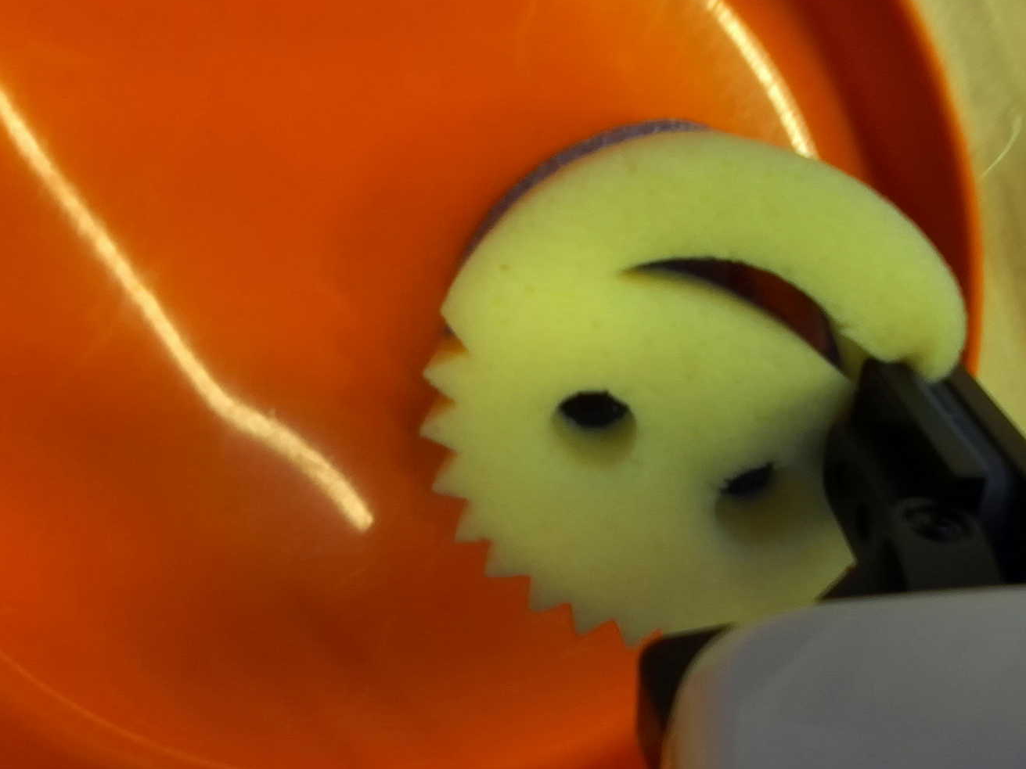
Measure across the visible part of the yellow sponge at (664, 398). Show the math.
Actual size ≈ 9.8 cm
Edges: (555, 606), (794, 153)
Apparent size = √((794 - 555)² + (606 - 153)²) = 512 px
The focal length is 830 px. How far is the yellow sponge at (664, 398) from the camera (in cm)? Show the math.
Distance = focal length × actual size / apparent size = 830 × 9.8 / 512 = 15.9 cm
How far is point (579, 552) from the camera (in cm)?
16.7
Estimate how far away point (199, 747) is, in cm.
21.0
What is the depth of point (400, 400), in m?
0.187
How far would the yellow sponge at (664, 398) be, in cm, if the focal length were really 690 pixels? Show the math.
Distance = focal length × actual size / apparent size = 690 × 9.8 / 512 = 13.2 cm
